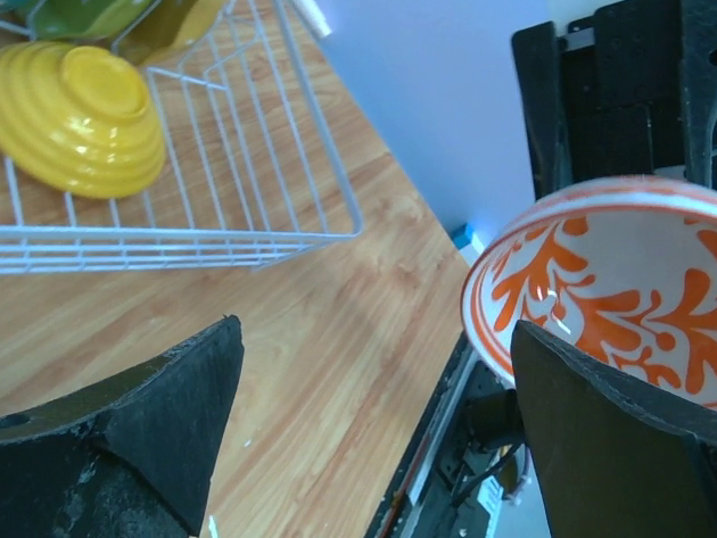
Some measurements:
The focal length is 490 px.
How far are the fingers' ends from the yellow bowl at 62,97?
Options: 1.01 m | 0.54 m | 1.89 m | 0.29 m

0.29 m

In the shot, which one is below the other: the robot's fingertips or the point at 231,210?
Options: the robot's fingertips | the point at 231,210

the robot's fingertips

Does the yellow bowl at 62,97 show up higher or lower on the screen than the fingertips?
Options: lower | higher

higher

